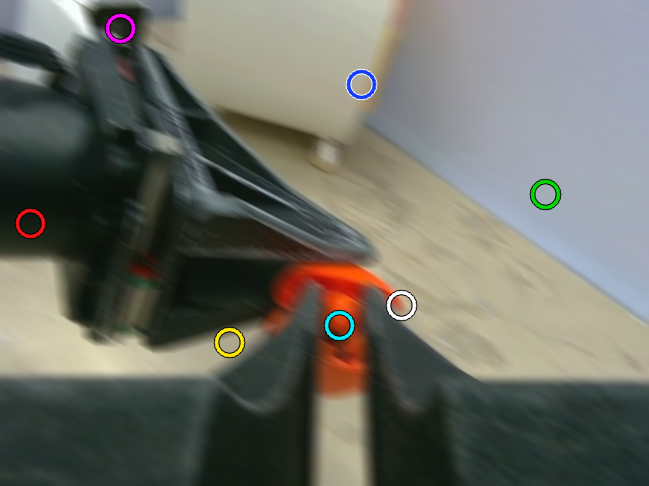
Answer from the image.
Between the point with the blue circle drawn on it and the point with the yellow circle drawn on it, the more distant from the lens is the point with the blue circle drawn on it.
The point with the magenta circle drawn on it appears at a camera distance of 8.3 inches.
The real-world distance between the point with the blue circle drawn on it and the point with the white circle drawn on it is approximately 7.7 inches.
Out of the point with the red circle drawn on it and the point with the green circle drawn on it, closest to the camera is the point with the red circle drawn on it.
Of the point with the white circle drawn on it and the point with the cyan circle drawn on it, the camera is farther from the point with the white circle drawn on it.
